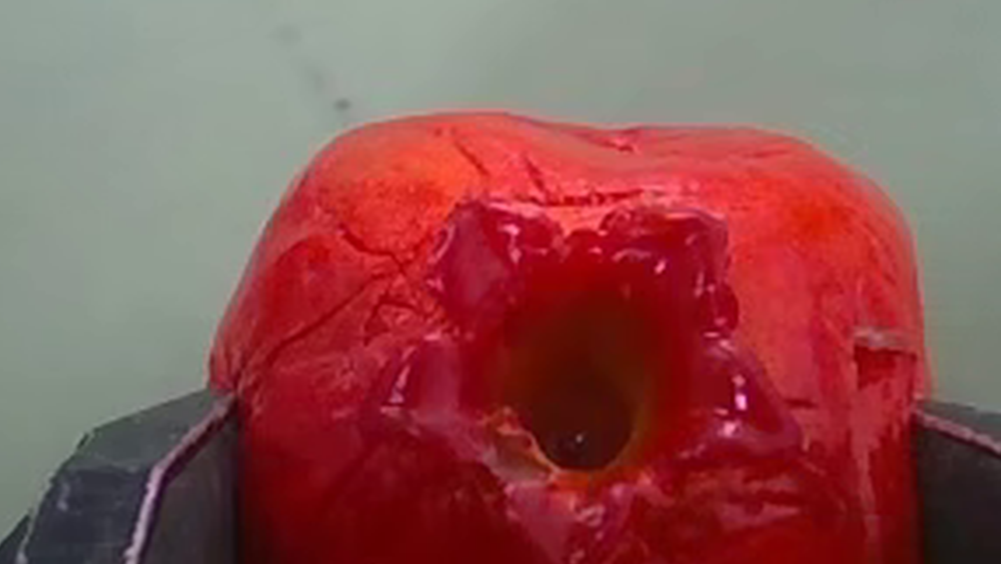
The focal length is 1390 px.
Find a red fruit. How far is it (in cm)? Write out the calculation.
Position in the image: (582, 387)
Opposite edges: (243, 510), (911, 491)
Apparent size = √((911 − 243)² + (510 − 491)²) = 668 px
True size ≈ 4.3 cm
Distance = focal length × true size ÷ apparent size = 1390 × 4.3 ÷ 668 = 8.9 cm
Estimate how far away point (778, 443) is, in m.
0.082
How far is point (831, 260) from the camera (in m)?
0.090
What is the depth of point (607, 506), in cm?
8.1
